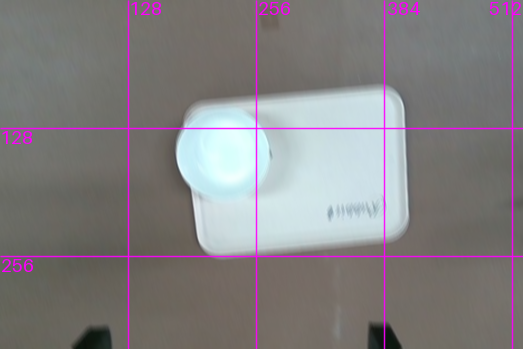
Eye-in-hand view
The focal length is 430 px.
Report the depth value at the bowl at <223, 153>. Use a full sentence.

The camera is separated from the bowl at <223, 153> by 58.9 centimetres.

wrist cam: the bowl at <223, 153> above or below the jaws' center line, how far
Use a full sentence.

The up/down move of the end effector in its own frame that lines it up with the bowl at <223, 153> is 4.9 centimetres up.

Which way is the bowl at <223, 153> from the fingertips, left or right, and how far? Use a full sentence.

The left-right offset of the bowl at <223, 153> with respect to the end effector is 5.4 centimetres to the left.

